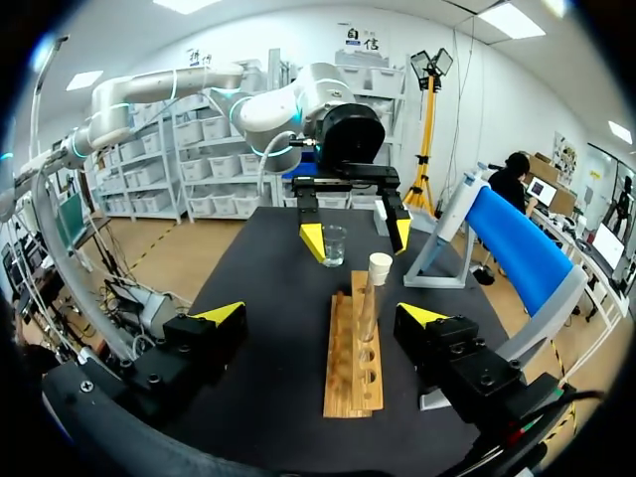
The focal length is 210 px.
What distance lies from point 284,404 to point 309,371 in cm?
7.2

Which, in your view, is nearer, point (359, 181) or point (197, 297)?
point (359, 181)

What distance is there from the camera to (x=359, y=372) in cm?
20.7

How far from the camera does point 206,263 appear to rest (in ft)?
5.403

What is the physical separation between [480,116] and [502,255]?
284.4 centimetres

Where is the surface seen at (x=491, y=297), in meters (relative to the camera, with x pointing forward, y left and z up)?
(1.272, -1.419, -0.549)

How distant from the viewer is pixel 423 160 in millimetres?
1618

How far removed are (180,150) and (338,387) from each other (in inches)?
98.83

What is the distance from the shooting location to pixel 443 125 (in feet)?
6.329

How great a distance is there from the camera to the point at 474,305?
37.0 cm

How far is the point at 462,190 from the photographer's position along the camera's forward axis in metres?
0.272

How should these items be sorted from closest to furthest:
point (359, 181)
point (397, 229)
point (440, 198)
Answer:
point (397, 229), point (359, 181), point (440, 198)

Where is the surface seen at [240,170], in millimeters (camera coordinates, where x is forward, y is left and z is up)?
(2089, 882, 670)

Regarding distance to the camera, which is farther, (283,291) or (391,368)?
(283,291)

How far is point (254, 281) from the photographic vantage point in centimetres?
45.8

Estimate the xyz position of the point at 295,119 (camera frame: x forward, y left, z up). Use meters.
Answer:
(0.337, 0.048, 0.202)

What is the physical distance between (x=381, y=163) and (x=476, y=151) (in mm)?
1370

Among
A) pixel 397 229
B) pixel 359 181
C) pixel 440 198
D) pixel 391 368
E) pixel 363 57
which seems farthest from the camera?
pixel 440 198

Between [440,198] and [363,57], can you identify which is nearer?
[363,57]

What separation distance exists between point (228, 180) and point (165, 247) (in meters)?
1.019

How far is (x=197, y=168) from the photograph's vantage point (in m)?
1.877

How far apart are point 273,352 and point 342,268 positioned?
261 mm

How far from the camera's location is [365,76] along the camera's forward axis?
1.434 m
